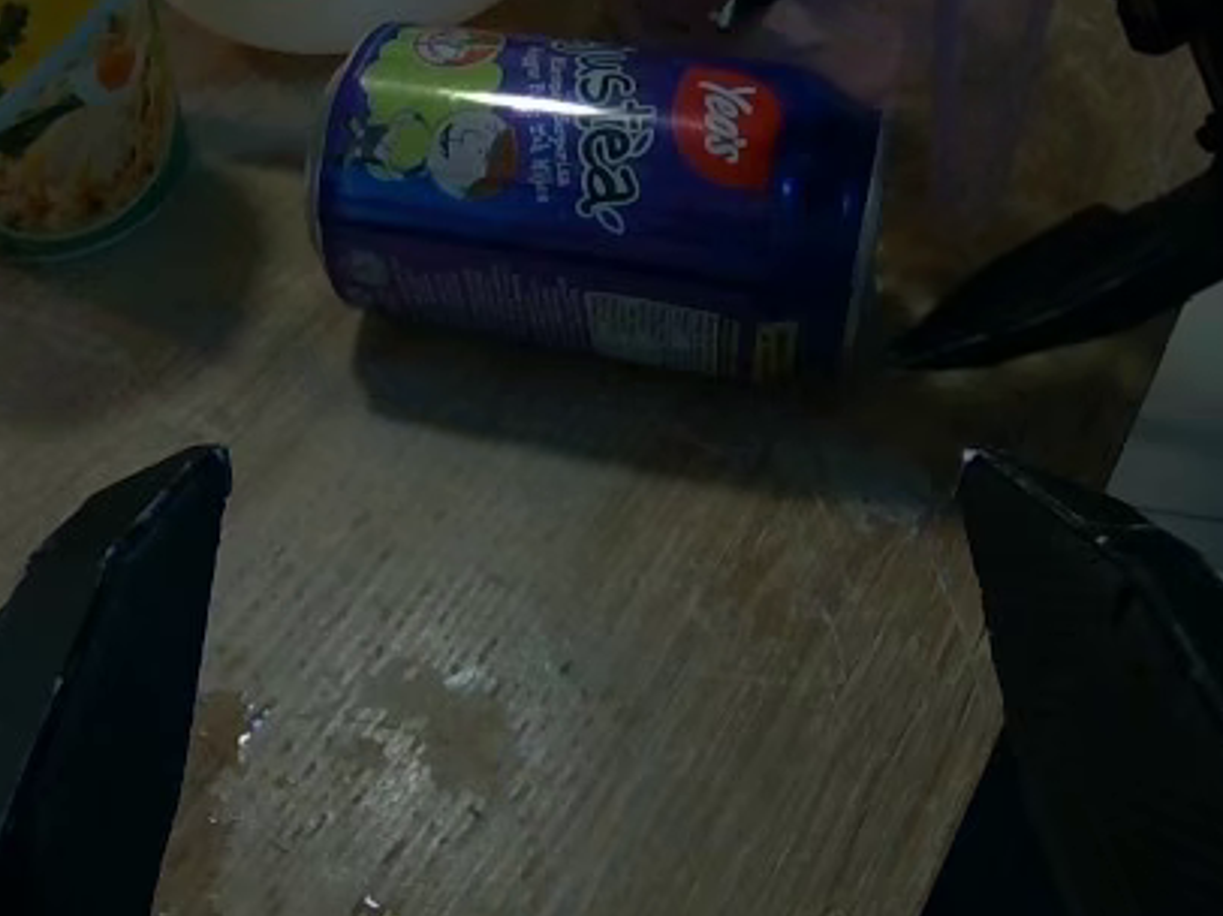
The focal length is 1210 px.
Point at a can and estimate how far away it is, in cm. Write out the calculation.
Location: (628, 203)
Endpoints: (311, 165), (876, 236)
Apparent size = √((876 - 311)² + (236 - 165)²) = 569 px
True size ≈ 11.6 cm
Depth = focal length · true size / apparent size = 1210 · 11.6 / 569 = 24.7 cm
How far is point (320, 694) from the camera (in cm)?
22.3
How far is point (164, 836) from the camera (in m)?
0.086
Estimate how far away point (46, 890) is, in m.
0.066
